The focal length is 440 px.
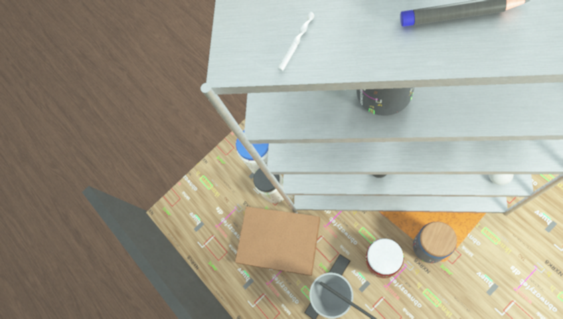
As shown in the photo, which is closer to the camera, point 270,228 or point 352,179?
point 352,179

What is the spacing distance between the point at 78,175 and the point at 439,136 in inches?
83.06

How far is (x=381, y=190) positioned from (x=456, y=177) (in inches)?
5.95

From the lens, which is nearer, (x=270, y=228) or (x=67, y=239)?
(x=270, y=228)

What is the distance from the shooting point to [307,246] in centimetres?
104.4

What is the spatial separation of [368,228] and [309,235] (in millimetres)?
145

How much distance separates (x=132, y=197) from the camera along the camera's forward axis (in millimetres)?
2176

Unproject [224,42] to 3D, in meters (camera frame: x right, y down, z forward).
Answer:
(-0.065, -0.132, 0.494)

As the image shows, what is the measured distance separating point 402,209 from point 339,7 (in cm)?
66.9

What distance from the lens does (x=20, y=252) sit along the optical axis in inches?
86.22

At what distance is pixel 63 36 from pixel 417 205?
2.377 meters

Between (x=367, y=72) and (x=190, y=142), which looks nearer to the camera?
(x=367, y=72)

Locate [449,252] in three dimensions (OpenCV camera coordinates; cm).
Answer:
(34.0, 18.7, 88.4)

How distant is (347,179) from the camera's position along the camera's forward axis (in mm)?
923

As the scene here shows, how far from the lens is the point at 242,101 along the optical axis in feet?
7.330

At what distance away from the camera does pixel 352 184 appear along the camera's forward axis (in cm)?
91.7

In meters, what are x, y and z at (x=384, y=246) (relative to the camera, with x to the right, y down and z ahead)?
(0.219, 0.185, 0.928)

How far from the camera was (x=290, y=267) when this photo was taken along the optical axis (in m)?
1.035

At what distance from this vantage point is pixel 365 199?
1066 mm

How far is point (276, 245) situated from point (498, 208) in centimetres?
52.1

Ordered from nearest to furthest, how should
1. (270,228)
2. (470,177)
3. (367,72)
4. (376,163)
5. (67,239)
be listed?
1. (367,72)
2. (376,163)
3. (470,177)
4. (270,228)
5. (67,239)

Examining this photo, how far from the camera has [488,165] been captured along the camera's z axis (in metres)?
0.720

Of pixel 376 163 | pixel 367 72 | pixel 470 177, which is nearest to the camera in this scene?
pixel 367 72
